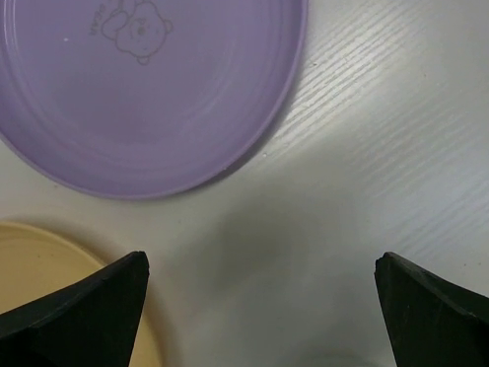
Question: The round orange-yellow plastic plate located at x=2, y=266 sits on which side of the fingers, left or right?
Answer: left

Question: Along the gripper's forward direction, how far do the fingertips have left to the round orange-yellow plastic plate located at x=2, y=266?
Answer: 5.7 centimeters

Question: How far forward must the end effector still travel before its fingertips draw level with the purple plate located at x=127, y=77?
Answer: 12.4 centimeters

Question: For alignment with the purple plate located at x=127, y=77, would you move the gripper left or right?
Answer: left

